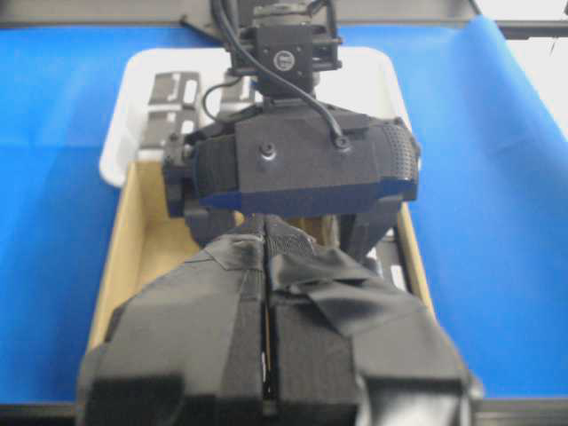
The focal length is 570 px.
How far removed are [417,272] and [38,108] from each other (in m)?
0.415

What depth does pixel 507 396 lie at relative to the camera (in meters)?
0.376

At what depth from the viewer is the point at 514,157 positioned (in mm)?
531

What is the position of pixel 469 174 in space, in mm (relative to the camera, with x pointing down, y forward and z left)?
(-32, 516, -179)

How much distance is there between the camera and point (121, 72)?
2.027ft

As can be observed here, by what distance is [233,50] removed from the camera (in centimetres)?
27.4

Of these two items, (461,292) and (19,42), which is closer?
(461,292)

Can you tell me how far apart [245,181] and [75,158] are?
1.070 feet

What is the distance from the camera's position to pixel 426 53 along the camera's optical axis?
654mm

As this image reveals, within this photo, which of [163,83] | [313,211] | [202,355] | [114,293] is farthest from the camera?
[163,83]

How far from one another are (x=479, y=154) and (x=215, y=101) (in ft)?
0.830

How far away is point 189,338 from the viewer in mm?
63

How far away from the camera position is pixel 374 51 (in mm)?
559

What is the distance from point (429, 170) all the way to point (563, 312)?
16.7 centimetres

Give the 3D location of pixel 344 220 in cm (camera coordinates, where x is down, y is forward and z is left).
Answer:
(0.6, 30.6, -3.8)

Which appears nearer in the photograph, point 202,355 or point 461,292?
point 202,355

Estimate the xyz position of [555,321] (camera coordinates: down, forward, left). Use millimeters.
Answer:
(83, 413, -207)

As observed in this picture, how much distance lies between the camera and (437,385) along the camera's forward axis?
57 mm

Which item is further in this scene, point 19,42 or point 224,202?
point 19,42

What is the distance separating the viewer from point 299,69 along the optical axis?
279 millimetres

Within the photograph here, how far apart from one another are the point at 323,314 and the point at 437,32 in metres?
0.686

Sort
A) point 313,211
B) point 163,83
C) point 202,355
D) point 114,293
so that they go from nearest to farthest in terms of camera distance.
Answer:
point 202,355, point 313,211, point 114,293, point 163,83

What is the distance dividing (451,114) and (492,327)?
0.248 meters
